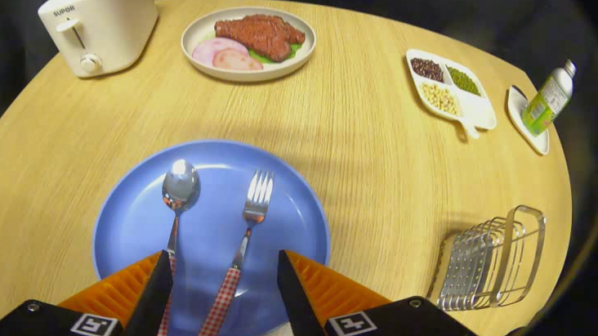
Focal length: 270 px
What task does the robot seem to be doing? Handling cutlery at a table
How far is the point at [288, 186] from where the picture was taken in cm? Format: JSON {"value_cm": 23}
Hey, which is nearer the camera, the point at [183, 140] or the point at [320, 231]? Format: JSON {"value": "point at [320, 231]"}
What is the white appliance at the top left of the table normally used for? It looks like a toaster, which is normally used for toasting bread.
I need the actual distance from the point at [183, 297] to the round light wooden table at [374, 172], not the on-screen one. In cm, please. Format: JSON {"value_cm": 22}
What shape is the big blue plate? Round
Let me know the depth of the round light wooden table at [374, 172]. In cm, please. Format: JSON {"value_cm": 28}
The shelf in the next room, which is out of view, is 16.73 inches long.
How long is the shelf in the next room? The shelf in the next room is 16.73 inches long.
